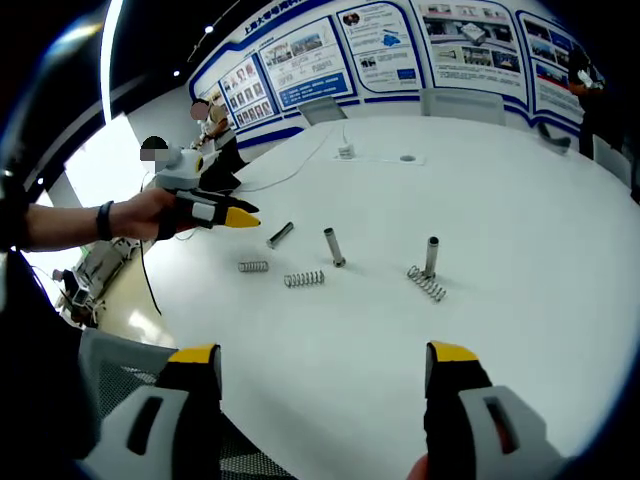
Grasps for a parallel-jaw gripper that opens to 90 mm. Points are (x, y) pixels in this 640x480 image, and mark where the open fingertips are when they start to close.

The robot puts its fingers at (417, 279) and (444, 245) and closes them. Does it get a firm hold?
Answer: Yes

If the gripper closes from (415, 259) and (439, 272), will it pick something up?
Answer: Yes

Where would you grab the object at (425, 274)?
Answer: [[418, 255], [441, 269]]

